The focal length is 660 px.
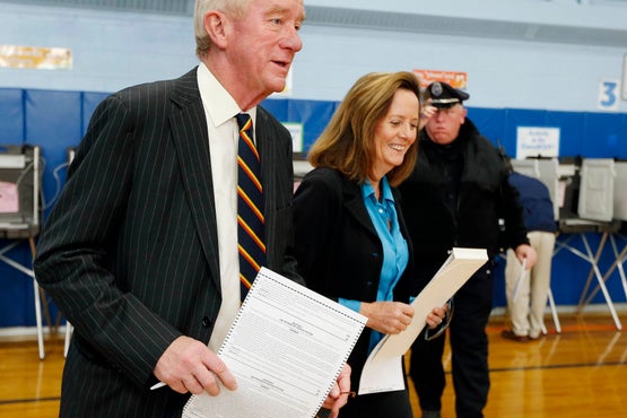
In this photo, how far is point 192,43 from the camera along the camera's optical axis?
19.1 ft

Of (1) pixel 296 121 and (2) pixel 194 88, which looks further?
(1) pixel 296 121

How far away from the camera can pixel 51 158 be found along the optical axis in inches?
209

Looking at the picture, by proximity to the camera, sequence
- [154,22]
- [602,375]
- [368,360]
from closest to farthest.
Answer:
[368,360] < [602,375] < [154,22]

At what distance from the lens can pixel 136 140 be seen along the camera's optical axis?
111 cm

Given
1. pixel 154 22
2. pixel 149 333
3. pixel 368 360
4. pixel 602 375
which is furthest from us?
pixel 154 22

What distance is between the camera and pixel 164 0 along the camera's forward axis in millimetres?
5587

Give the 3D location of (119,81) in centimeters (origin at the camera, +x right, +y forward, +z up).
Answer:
(-168, 566, 110)

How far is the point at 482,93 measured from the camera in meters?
6.63

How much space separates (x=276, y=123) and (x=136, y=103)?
404mm

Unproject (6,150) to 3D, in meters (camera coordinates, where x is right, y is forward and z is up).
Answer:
(-2.44, 5.14, 0.46)

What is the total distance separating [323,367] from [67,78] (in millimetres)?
5080

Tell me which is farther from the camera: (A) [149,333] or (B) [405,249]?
(B) [405,249]

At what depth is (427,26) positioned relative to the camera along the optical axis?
250 inches

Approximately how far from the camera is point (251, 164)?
1239mm

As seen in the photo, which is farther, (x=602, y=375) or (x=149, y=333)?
(x=602, y=375)

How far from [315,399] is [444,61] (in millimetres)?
5779

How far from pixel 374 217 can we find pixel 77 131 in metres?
4.02

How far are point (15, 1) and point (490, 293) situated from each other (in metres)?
4.41

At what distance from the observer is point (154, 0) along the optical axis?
18.3 feet

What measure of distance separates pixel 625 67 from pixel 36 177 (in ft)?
19.2

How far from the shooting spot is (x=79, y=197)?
3.51 ft

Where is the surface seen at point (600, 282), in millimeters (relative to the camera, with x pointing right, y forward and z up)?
(2706, 6417, -699)
